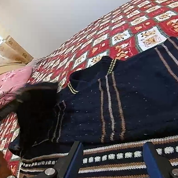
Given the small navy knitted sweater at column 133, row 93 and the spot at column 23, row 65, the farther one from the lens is the spot at column 23, row 65.
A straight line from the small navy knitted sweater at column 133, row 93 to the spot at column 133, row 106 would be 2.8 centimeters long.
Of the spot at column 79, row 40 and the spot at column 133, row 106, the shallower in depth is the spot at column 133, row 106.
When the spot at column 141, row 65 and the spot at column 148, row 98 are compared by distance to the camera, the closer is the spot at column 148, row 98.
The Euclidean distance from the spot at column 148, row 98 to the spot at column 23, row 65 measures 210.9 centimeters.
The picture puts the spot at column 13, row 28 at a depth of 200.8 centimeters.
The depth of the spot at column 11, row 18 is 192.2 centimeters.
